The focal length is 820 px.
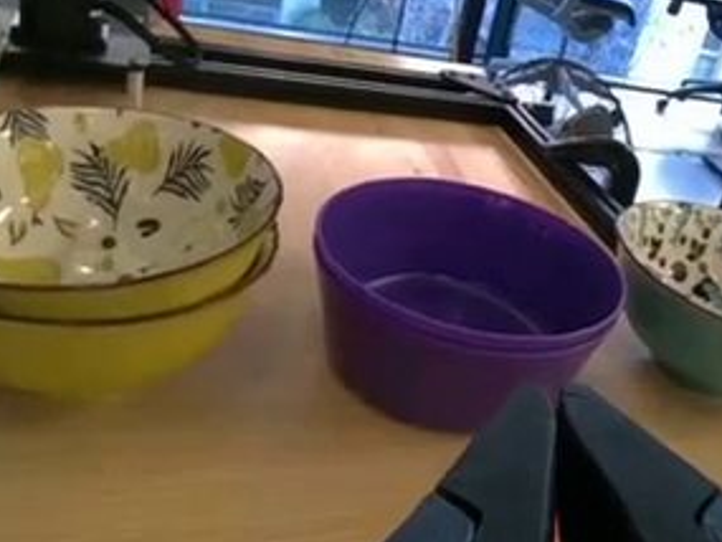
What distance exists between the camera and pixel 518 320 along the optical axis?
1.127 ft

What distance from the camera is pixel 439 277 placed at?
1.179ft

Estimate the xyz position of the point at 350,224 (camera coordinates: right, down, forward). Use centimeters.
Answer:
(-0.3, -1.8, 32.6)

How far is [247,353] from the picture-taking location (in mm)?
317

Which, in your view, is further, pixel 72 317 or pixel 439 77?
pixel 439 77

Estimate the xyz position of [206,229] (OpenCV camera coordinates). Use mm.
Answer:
(-54, -15, 305)

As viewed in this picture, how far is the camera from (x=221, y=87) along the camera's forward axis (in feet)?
2.206

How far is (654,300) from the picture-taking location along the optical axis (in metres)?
0.315

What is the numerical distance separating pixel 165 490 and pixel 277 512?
34 mm

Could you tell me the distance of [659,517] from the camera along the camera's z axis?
0.212 ft

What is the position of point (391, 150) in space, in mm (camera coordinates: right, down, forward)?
(25, -92, 631)

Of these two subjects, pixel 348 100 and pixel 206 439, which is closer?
pixel 206 439

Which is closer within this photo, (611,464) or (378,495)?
(611,464)

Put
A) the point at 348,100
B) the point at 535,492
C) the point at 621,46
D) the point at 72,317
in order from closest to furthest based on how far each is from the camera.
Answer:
the point at 535,492
the point at 72,317
the point at 348,100
the point at 621,46

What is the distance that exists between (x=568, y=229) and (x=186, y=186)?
15.1 centimetres

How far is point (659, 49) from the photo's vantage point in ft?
11.019

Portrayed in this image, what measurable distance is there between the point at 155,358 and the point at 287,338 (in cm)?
8.5

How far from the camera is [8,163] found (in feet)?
0.982

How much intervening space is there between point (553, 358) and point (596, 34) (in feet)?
10.482

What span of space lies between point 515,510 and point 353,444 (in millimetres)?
215

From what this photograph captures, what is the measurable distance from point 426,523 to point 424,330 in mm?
194

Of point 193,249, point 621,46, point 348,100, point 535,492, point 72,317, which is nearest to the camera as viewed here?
point 535,492

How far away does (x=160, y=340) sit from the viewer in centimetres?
24.4
